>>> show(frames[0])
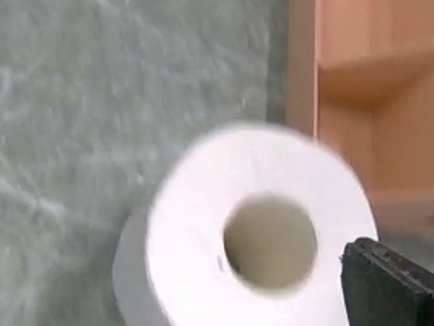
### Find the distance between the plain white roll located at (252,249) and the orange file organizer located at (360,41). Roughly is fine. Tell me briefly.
7 inches or so.

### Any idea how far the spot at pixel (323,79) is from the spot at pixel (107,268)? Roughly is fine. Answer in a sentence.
It's about 7 inches.

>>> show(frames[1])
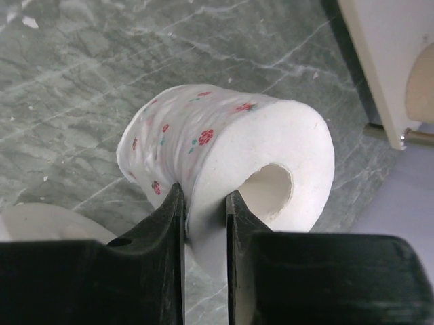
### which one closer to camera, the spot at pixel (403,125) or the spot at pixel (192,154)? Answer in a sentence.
Pretty sure it's the spot at pixel (192,154).

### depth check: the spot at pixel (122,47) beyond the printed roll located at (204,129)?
yep

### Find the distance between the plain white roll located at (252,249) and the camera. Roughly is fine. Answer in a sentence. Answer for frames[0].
I'd estimate 11 inches.

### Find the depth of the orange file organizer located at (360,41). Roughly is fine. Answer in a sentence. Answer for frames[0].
The camera is 15 inches from the orange file organizer located at (360,41).

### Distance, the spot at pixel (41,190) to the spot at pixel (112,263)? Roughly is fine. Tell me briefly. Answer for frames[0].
~2 inches

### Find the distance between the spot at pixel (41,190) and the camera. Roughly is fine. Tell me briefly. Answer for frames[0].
About 13 inches.

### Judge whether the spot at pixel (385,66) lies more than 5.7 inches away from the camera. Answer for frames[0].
yep

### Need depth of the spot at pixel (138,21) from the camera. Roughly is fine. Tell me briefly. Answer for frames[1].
9 inches from the camera.

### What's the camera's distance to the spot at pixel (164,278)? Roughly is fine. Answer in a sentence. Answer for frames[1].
That's 3 inches.

